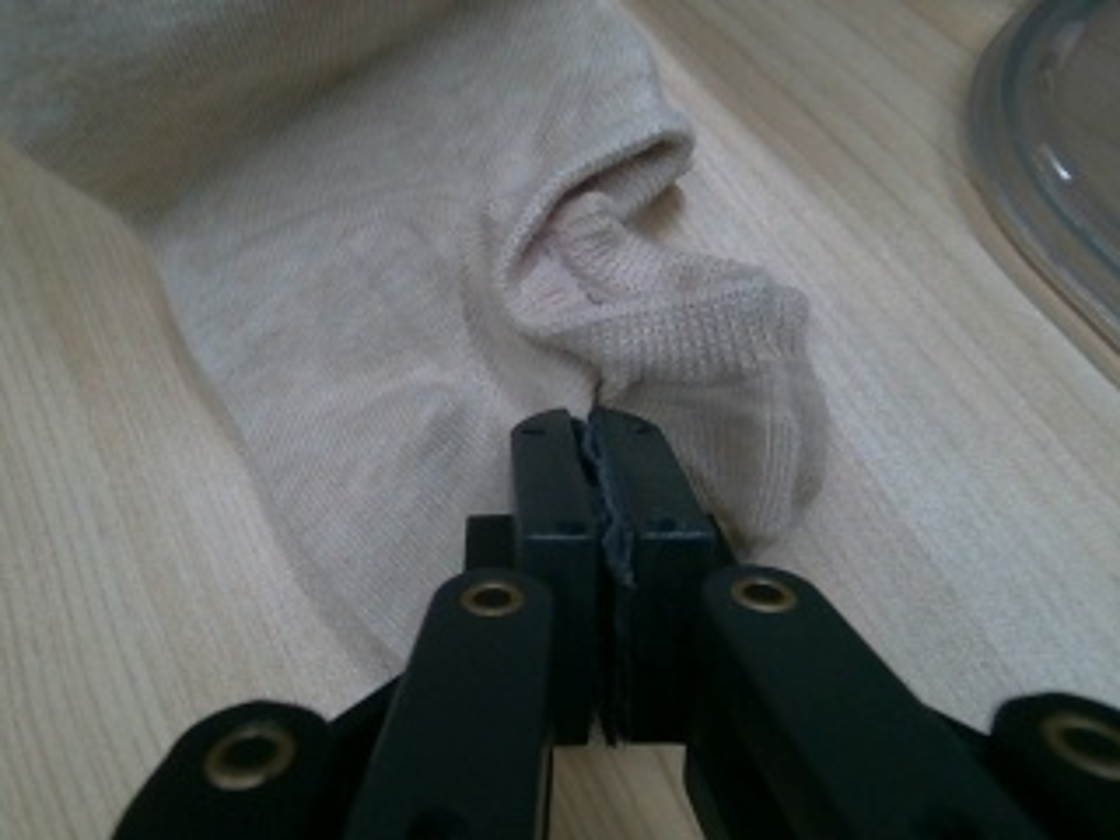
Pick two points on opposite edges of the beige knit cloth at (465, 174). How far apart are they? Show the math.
True size: about 8.8 cm
Edges: (200, 365), (641, 49)
Size in pixels = sqrt((641 - 200)^2 + (365 - 49)^2) = 543 px
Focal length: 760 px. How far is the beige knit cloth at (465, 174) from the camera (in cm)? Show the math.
Distance from the camera = focal length * true size / size in pixels = 760 * 8.8 / 543 = 12.3 cm
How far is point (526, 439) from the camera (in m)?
0.084
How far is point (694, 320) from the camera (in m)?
0.094
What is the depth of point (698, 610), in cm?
6.0
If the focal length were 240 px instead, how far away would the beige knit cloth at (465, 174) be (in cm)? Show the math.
Distance from the camera = focal length * true size / size in pixels = 240 * 8.8 / 543 = 3.9 cm
